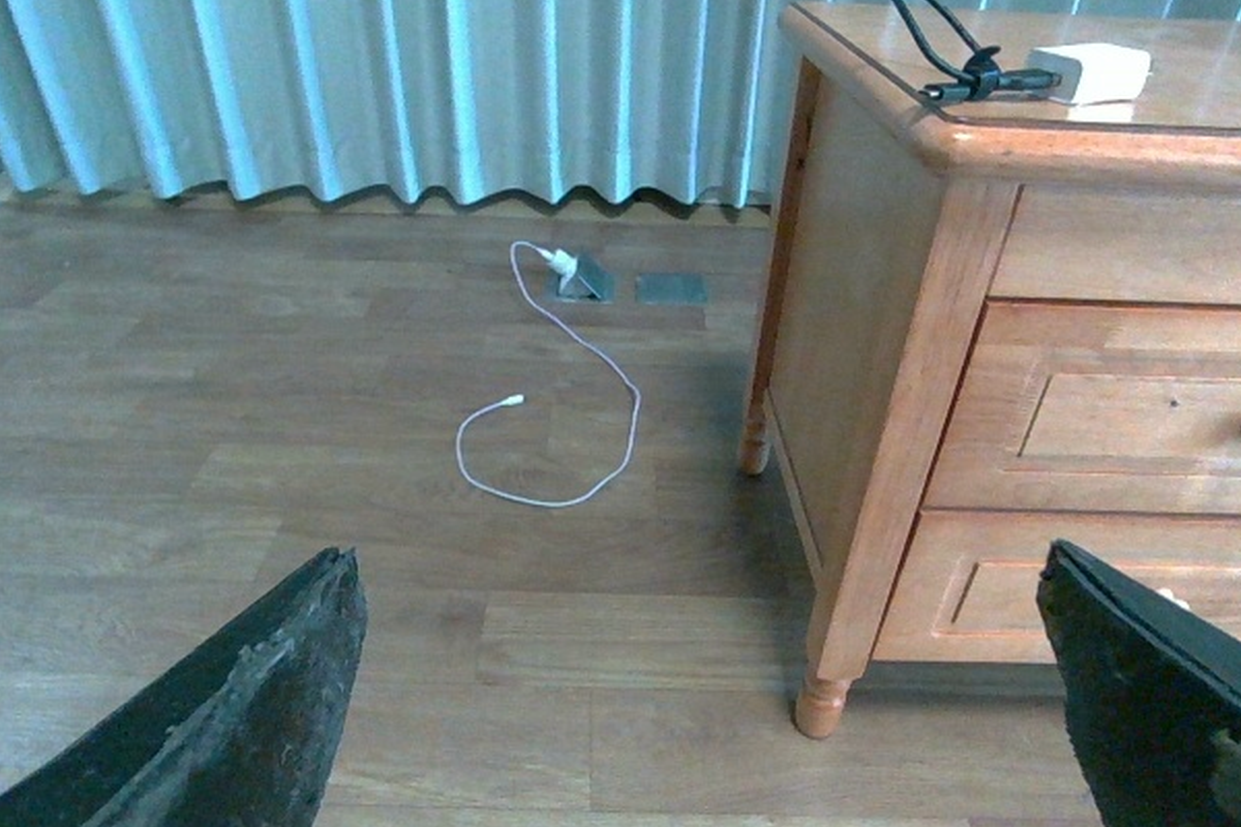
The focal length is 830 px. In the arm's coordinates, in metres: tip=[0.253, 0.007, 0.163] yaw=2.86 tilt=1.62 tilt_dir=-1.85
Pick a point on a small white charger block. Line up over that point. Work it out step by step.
Small white charger block: at (1101, 73)
Spot straight below the gripper: below the picture
Gap right in the picture ≈ 0.238 m
Gap up in the picture ≈ 0.365 m
Picture right, in the arm's axes = (cos(yaw), sin(yaw)) = (cos(2.86), sin(2.86)) = (-0.961, 0.278)
Picture up, in the arm's axes = (-sin(yaw), cos(yaw)) = (-0.278, -0.961)
Move = gap right * picture right + gap up * picture up = 0.238 * (-0.961, 0.278) + 0.365 * (-0.278, -0.961) = (-0.330, -0.285) m
Target = tip + move = (0.253, 0.007) + (-0.330, -0.285) = (-0.077, -0.278) m
Distance to move = sqrt((-0.330)^2 + (-0.285)^2) = 0.436 m
Lined up already (within 0.02 m)? 0.436 >= 0.02, so no
